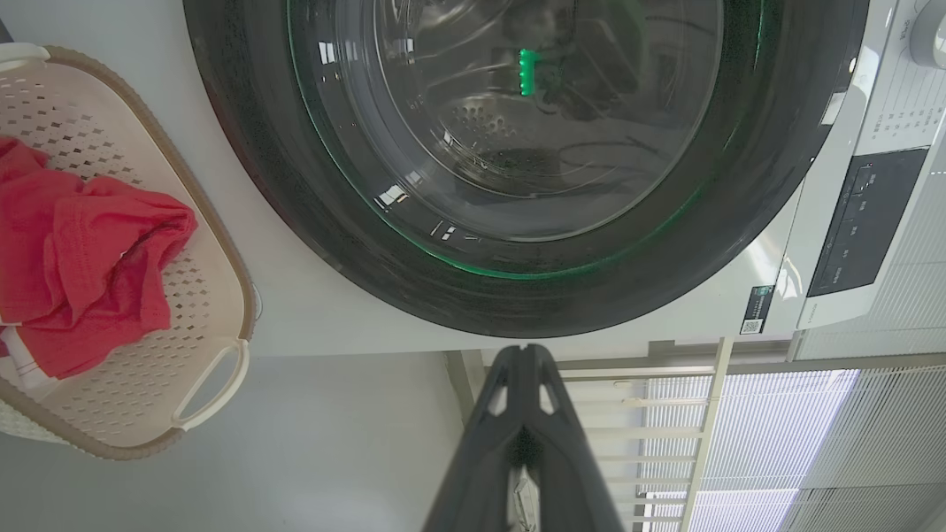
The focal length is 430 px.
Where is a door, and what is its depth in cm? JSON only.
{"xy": [249, 154], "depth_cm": 36.2}
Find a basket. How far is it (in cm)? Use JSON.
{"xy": [212, 242], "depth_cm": 45.2}
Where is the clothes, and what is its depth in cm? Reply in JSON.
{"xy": [71, 260], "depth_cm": 30.0}
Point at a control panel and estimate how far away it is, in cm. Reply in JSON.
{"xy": [857, 217], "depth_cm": 43.9}
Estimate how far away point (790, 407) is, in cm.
166.2
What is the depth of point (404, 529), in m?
1.241
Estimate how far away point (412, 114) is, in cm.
40.7
